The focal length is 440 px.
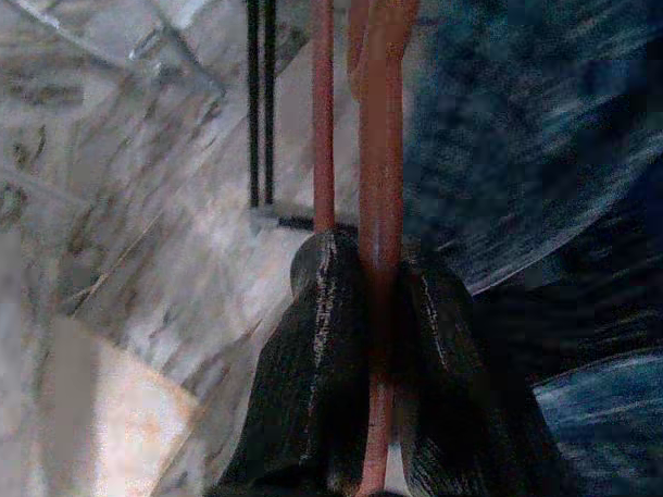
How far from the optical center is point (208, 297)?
824mm

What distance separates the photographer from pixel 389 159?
0.08 m

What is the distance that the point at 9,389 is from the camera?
76.4cm

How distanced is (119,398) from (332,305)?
82.1 centimetres

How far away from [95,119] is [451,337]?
1096 mm

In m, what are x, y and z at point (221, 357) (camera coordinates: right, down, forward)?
(-0.197, 0.193, 0.784)

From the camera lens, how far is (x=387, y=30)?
0.08 meters

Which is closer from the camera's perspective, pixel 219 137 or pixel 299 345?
pixel 299 345

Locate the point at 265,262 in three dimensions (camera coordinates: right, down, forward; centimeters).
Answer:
(-12.7, 2.7, 85.0)

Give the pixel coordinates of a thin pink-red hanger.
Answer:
[380, 153]

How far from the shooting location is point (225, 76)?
102.5 cm

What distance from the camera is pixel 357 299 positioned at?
6.9 cm

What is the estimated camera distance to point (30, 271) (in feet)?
2.76

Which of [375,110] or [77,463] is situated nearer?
[375,110]

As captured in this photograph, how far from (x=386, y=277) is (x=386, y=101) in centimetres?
3.2

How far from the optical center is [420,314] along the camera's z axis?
2.62 inches

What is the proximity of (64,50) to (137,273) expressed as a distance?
24.10 inches

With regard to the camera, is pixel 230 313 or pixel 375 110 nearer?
pixel 375 110
